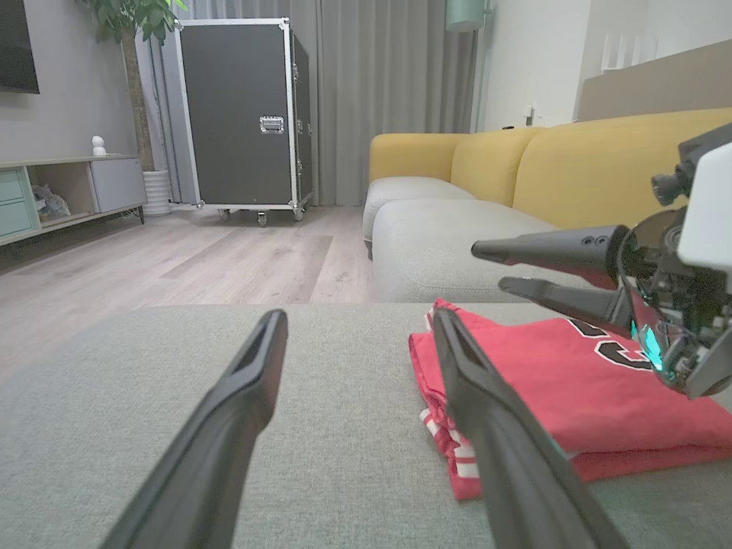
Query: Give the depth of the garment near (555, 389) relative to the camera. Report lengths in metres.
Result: 0.250
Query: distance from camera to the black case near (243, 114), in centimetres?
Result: 246.5
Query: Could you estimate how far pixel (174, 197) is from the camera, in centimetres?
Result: 348.9
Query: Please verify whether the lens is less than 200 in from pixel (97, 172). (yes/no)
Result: Yes
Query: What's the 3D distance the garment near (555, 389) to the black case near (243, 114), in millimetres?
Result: 2656
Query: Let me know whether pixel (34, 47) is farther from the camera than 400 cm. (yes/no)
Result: No
